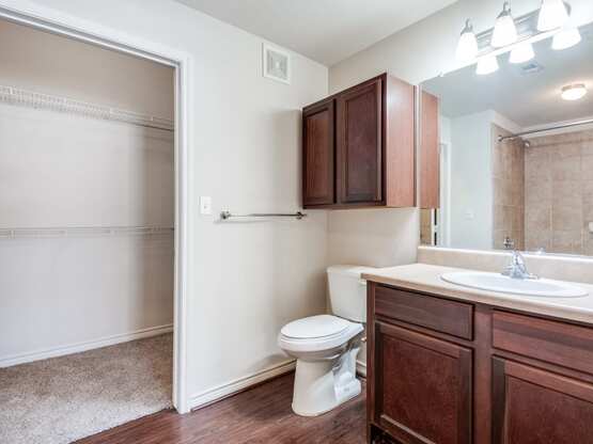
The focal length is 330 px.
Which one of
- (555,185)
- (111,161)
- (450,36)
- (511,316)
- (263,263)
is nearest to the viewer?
(511,316)

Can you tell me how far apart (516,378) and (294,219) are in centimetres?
169

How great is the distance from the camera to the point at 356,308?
6.94 feet

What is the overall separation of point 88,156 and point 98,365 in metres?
1.68

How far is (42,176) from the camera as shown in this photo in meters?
2.70

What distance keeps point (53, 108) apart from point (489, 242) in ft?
10.7

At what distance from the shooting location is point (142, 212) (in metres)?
3.17

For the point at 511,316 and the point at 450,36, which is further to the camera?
the point at 450,36

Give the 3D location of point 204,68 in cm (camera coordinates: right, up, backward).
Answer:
(-55, 93, -205)

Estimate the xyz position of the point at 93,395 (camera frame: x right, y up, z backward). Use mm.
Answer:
(-1261, -1083, -2146)

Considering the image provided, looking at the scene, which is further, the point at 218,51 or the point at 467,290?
the point at 218,51

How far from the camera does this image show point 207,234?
2.06 meters

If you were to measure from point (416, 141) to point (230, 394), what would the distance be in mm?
1981

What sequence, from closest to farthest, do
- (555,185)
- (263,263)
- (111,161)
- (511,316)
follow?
(511,316) < (555,185) < (263,263) < (111,161)

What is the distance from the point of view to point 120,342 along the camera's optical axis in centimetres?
303

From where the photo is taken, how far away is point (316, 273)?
2.65 m

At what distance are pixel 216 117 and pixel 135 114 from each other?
1.39 meters

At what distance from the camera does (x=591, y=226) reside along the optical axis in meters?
1.41

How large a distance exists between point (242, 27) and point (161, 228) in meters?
1.95

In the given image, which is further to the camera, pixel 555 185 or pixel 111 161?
pixel 111 161

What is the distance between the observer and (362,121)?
197cm

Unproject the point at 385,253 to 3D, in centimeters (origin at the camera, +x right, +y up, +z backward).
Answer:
(60, -21, -223)

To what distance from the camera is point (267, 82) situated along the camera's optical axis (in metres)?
2.35
